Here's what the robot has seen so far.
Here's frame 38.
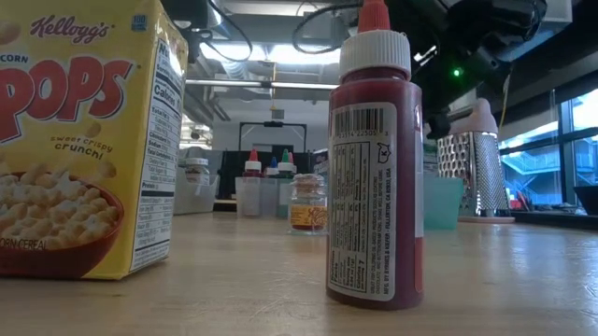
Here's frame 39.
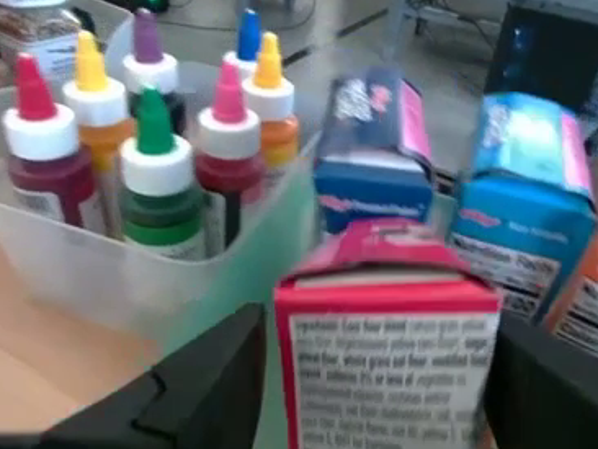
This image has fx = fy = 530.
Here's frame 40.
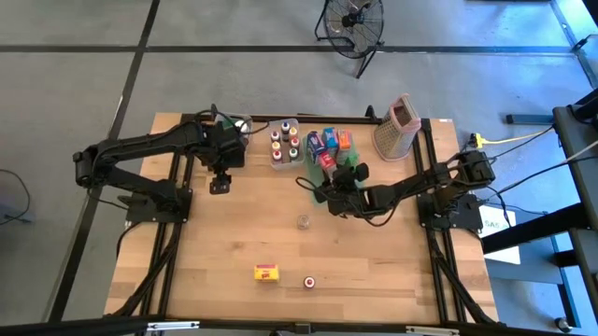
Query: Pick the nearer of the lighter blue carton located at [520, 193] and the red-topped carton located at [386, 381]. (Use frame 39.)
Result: the red-topped carton
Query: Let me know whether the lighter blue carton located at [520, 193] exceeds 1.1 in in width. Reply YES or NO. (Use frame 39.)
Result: YES
